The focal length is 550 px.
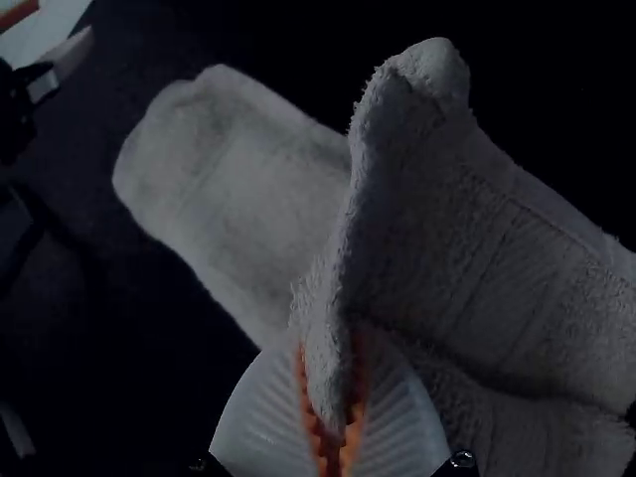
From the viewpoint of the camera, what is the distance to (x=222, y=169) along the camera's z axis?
272 millimetres

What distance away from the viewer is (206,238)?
0.268 m

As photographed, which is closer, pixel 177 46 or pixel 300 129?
pixel 300 129

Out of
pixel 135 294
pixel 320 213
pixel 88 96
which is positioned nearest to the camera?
pixel 320 213

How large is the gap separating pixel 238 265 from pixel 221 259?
11 mm

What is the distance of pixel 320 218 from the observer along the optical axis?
0.795 ft

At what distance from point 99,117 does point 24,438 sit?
0.276 m

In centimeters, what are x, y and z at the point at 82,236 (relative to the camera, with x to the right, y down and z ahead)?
(-17.6, -0.9, 36.4)

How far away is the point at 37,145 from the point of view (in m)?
0.439

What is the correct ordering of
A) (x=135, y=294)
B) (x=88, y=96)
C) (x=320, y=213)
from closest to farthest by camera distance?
(x=320, y=213) → (x=135, y=294) → (x=88, y=96)

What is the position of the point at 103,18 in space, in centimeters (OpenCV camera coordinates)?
(-20.5, -21.3, 42.6)

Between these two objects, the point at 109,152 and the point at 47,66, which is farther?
the point at 109,152

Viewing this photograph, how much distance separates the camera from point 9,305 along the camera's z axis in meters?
0.413

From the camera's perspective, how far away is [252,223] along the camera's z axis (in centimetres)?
25.9

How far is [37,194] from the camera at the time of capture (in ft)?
1.372

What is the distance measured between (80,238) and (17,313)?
116 mm

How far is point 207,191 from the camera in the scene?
0.896ft

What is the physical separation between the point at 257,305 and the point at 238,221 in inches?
1.67

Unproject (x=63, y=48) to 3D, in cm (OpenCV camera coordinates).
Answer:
(-14.9, -11.4, 25.8)

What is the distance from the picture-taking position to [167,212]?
0.283 meters

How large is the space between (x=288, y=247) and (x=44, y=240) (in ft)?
0.849

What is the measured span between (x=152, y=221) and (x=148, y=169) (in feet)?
0.095

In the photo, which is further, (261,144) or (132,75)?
(132,75)
